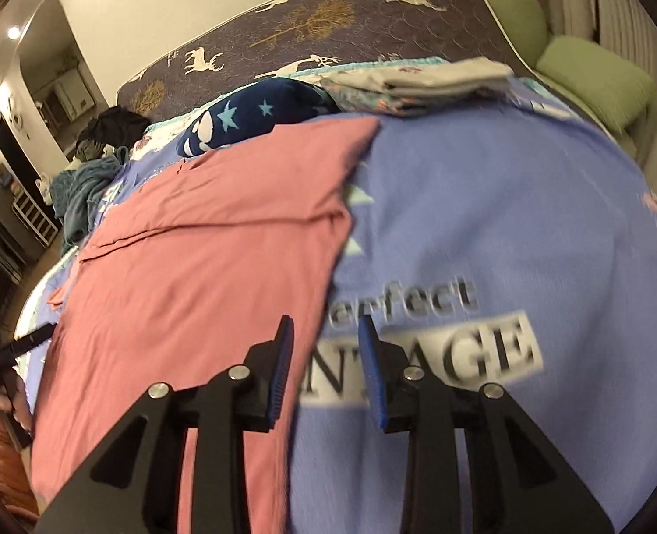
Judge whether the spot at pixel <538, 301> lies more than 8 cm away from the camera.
yes
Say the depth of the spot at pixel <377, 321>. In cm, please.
14 cm
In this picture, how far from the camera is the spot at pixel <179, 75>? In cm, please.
91 cm
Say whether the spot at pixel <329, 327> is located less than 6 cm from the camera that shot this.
no
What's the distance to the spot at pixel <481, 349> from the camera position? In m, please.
0.11 m
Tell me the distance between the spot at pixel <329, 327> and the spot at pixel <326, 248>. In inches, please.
2 in
